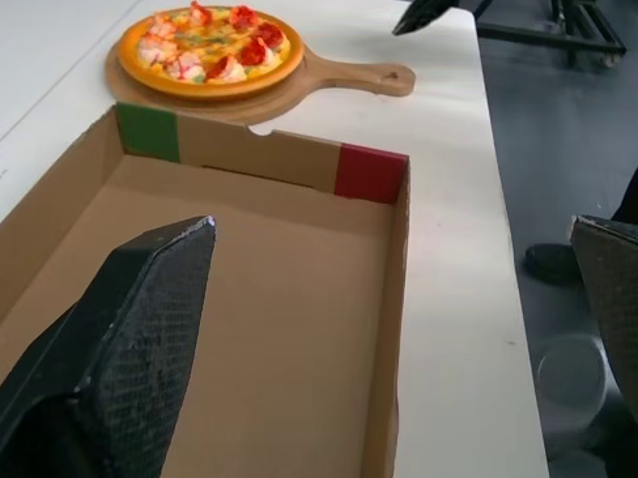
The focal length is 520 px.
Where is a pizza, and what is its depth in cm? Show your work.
Position in the image: (196, 45)
Opposite edges: (139, 37), (290, 51)
Span in the image = √((290 − 139)² + (51 − 37)²) = 152 px
True span ≈ 12.9 cm
Depth = focal length × true span / span in the image = 520 × 12.9 / 152 = 44.1 cm
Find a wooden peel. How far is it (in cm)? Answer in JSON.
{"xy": [388, 79], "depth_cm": 48.2}
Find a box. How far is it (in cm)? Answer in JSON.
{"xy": [289, 408], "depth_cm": 25.6}
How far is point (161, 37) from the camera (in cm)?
44.7
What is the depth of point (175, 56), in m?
0.43
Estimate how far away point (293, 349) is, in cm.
28.0
